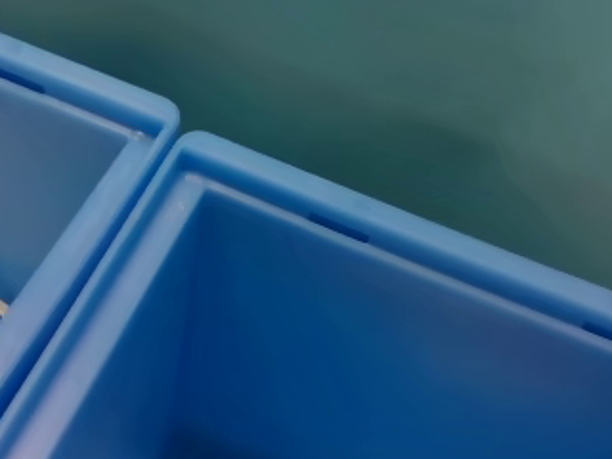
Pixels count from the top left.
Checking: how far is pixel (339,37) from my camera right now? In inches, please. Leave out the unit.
16.7
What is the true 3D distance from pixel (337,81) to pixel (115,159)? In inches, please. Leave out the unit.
6.4
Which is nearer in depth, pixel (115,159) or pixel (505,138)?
pixel (115,159)
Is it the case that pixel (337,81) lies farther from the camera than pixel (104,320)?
yep
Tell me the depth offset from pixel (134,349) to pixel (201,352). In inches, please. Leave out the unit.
2.3
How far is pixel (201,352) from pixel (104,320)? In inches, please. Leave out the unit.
3.1
